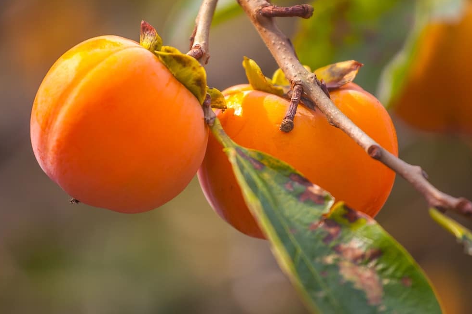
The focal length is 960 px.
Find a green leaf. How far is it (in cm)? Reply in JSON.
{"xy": [424, 16], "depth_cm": 48.3}
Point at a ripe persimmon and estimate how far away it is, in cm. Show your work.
Location: (300, 151)
Edges: (205, 156), (396, 146)
Size in the image = sqrt((396 - 205)**2 + (156 - 146)**2) = 191 px
Real size ~ 6.5 cm
Depth = focal length * real size / size in the image = 960 * 6.5 / 191 = 32.7 cm
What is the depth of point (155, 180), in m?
0.311
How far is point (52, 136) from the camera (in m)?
0.310
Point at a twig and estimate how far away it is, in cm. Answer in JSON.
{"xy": [206, 16], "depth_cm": 34.3}
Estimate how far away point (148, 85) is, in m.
0.309
